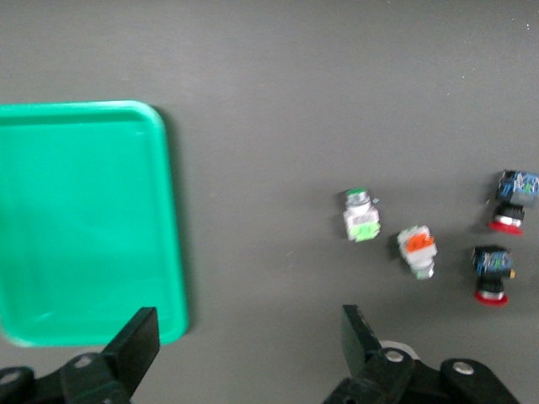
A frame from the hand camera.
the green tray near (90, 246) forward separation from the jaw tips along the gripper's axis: 29.0 cm
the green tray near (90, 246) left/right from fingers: left: 24.5 cm
